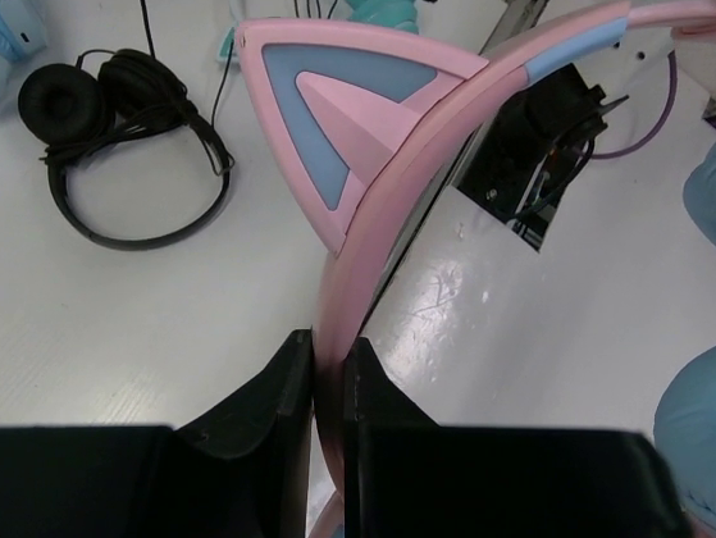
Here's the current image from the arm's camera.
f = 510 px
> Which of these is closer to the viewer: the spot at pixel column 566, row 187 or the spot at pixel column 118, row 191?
The spot at pixel column 118, row 191
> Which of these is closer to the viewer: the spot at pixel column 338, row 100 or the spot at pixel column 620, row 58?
The spot at pixel column 338, row 100
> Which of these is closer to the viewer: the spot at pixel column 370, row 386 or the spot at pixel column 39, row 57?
The spot at pixel column 370, row 386
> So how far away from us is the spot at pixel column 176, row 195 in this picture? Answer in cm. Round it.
46 centimetres
